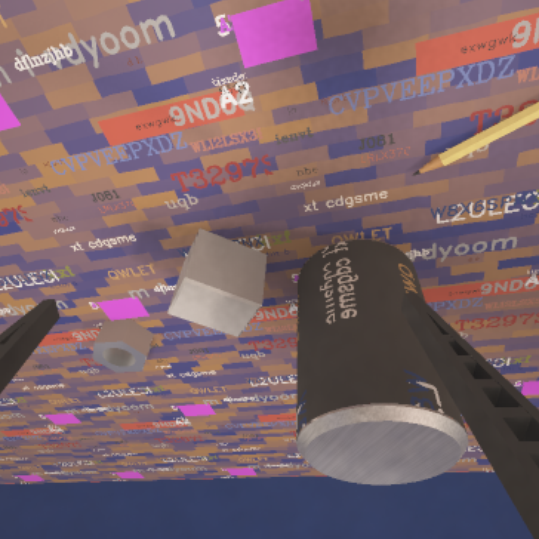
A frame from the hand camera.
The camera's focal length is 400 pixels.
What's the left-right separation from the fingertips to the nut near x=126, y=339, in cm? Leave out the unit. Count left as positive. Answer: +8.8
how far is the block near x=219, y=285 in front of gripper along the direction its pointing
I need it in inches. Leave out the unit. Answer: 3.1
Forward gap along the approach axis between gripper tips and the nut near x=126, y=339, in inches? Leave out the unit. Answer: 5.2
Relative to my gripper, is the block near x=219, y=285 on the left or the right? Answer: left
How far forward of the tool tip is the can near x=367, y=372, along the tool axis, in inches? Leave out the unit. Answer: 0.9
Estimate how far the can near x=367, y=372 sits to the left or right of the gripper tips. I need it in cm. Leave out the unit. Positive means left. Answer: -5.4
